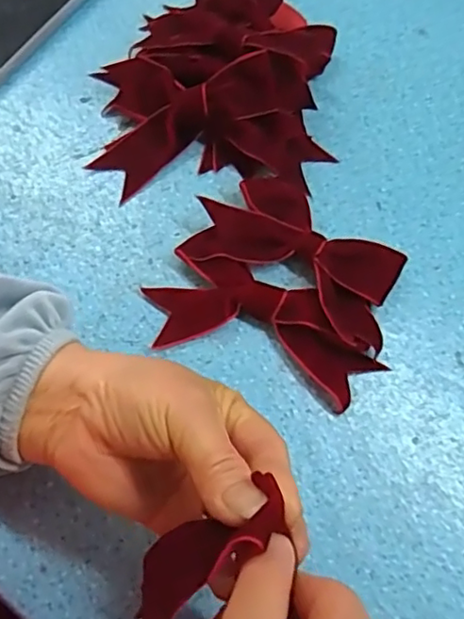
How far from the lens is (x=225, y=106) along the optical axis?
0.401 metres

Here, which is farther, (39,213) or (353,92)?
(353,92)

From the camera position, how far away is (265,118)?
401 mm

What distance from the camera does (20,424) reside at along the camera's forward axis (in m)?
0.262

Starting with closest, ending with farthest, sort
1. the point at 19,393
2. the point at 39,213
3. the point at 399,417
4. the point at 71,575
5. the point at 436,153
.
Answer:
the point at 19,393, the point at 71,575, the point at 399,417, the point at 39,213, the point at 436,153

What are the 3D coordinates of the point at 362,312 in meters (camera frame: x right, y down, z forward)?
(0.079, 0.002, 0.368)

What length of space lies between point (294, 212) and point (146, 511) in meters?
0.217

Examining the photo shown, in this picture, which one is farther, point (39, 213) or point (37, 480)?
point (39, 213)

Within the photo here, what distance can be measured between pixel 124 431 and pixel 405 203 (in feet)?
0.868

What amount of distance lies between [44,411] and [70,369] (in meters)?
0.021

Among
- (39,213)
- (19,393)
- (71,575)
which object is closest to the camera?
(19,393)

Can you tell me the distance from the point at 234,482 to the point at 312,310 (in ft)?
0.491

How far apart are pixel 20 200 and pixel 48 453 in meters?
0.199

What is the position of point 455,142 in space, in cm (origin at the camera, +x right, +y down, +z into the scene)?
(16.3, -12.3, 44.4)

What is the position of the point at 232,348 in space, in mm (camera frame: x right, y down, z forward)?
(0, 23, 364)

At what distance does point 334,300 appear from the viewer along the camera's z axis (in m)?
0.363

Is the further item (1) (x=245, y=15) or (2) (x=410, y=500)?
(1) (x=245, y=15)

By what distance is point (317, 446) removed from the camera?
13.54 inches

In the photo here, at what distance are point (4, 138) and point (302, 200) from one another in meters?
0.212

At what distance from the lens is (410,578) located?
12.56 inches

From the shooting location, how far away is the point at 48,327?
27.6cm

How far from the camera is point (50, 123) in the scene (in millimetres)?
424

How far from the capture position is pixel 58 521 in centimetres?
31.7
